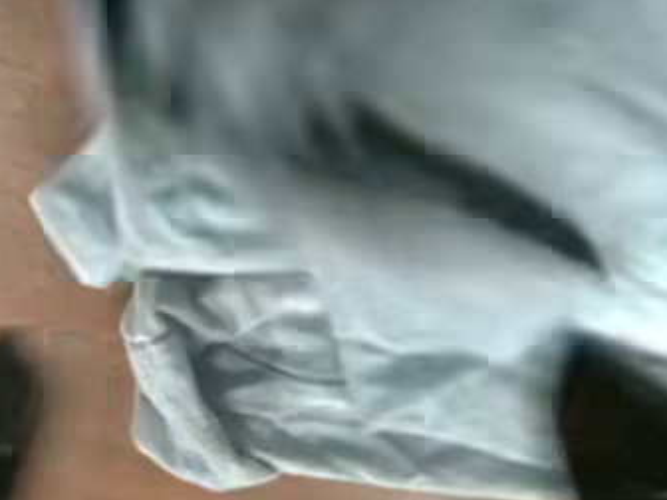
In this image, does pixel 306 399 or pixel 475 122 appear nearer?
pixel 475 122

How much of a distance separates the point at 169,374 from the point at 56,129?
0.290ft

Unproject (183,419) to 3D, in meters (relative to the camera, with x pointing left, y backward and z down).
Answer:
(0.052, -0.218, 0.058)

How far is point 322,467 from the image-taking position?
23.4cm

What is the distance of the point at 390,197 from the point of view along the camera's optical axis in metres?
0.203

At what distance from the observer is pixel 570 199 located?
0.660 ft

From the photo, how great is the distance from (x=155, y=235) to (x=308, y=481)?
12.7 centimetres

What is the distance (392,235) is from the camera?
206mm

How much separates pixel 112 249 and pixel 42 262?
30 mm

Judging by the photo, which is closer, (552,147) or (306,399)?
(552,147)

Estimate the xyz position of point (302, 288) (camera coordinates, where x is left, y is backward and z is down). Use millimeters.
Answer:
(11, -212, 13)

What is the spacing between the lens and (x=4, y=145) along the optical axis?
0.671ft

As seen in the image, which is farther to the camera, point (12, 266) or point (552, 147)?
point (12, 266)

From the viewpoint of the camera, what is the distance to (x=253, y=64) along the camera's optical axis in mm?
188

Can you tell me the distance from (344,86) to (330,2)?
23mm

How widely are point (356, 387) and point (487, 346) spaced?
4.7 cm

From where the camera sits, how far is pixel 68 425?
262 mm

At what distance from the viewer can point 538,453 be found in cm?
24.1

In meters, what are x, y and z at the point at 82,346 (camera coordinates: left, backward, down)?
(0.097, -0.241, 0.037)

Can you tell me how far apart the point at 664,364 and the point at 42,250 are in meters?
0.218

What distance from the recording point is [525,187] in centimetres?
20.0
